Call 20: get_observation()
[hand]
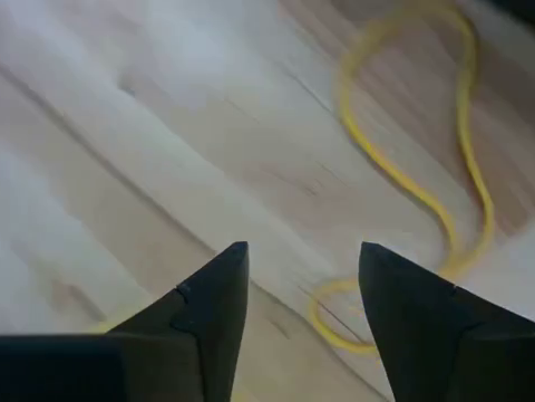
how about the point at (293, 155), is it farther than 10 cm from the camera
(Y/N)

Y

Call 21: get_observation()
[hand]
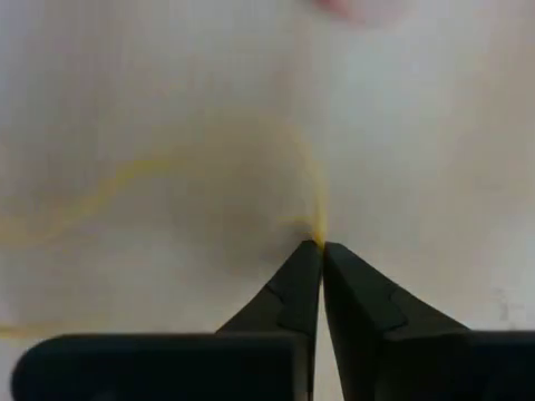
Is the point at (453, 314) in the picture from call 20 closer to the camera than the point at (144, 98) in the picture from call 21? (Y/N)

Y

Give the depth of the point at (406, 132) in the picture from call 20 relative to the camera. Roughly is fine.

about 12 cm

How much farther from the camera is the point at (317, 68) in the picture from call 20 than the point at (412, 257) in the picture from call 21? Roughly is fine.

2 cm

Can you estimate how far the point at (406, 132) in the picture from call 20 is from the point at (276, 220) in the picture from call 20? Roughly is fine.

about 6 cm

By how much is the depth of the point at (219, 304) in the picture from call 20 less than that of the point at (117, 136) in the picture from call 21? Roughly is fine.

2 cm

